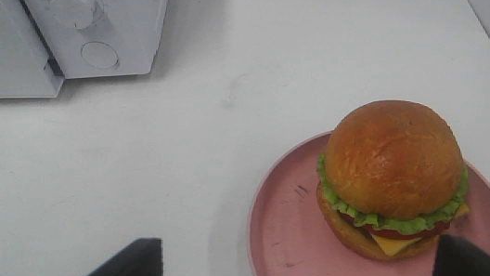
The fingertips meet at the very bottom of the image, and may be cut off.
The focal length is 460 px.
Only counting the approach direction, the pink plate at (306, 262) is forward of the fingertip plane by 0.21 m.
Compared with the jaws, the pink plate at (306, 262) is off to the right.
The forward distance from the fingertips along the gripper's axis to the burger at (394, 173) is 0.18 m.
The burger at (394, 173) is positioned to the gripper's right.
